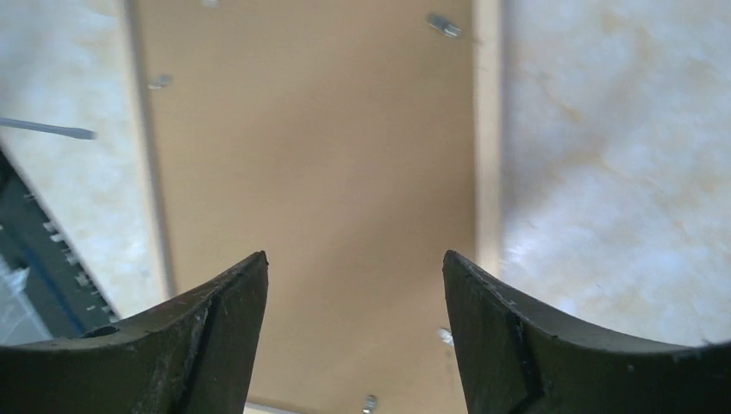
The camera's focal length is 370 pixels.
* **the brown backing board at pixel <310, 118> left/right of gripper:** left
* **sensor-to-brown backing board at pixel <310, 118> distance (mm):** 302
